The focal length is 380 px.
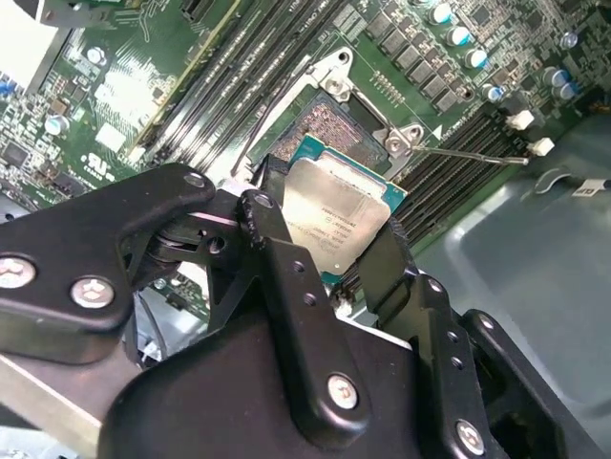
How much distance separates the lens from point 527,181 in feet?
0.711

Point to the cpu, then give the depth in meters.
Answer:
[339,215], 0.147 meters

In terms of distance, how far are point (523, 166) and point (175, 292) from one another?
0.235 meters

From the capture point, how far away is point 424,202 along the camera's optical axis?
0.228 metres

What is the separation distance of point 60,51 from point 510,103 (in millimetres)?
226

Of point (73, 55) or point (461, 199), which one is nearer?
point (73, 55)

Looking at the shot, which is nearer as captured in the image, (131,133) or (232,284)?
(232,284)

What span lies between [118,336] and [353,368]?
0.136 ft

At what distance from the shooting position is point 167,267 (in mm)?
102

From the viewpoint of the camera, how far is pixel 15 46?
0.180 meters

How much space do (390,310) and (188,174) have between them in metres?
0.077

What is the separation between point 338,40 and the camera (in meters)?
0.187

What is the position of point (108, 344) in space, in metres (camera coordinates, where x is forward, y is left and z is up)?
(0.062, 0.032, -0.019)

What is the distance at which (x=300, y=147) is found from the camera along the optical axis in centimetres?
13.7

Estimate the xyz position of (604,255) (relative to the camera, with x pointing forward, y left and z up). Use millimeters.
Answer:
(157, -126, -12)

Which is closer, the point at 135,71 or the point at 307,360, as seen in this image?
the point at 307,360

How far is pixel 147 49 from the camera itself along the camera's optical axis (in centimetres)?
18.9

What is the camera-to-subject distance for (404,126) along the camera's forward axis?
207mm
